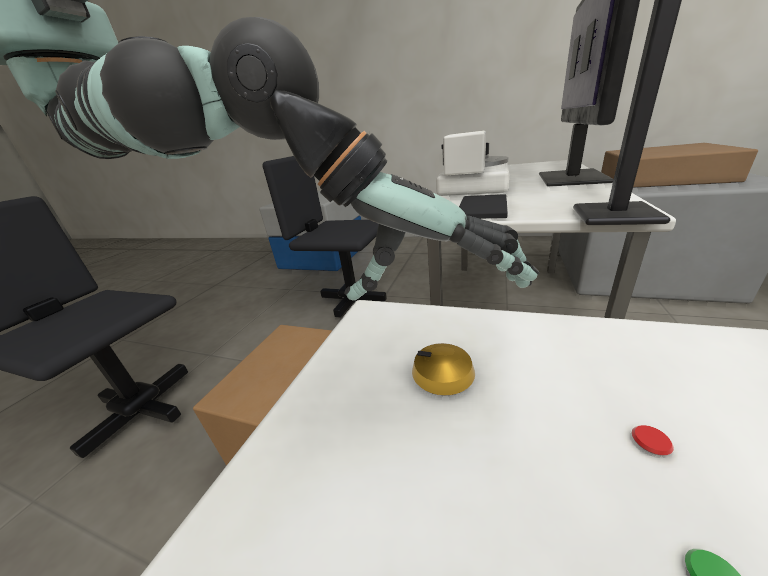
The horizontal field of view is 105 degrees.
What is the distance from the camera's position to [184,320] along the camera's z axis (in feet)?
7.003

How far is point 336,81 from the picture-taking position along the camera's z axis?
269.7cm

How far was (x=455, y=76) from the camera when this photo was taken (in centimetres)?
239.9

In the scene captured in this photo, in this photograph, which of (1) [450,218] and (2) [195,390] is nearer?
(1) [450,218]

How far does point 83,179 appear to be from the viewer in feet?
14.511

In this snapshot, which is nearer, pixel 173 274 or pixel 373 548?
pixel 373 548

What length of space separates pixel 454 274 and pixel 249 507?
84.28 inches

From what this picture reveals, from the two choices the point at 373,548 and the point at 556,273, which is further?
the point at 556,273

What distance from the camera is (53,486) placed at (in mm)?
1113

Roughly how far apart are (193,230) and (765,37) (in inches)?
219.94

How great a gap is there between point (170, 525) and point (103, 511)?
0.280 m

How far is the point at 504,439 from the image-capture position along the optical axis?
0.296 metres

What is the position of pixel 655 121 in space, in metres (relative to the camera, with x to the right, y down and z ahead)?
(1.959, -1.201, 2.148)

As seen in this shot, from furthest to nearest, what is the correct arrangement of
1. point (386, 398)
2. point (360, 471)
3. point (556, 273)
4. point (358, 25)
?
point (358, 25) → point (556, 273) → point (386, 398) → point (360, 471)

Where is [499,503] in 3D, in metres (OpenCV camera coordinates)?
(0.096, 0.179, 0.248)

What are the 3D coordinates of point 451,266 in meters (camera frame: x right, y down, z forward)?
(0.548, -0.174, 2.415)

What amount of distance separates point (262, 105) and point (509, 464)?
357 mm

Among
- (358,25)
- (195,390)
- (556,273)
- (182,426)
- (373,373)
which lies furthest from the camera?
(358,25)

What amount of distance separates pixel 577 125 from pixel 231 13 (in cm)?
321.2

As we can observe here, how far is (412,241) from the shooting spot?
3.058m

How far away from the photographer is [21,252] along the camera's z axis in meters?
1.164

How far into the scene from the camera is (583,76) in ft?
3.605

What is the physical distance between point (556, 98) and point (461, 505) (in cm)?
287.1
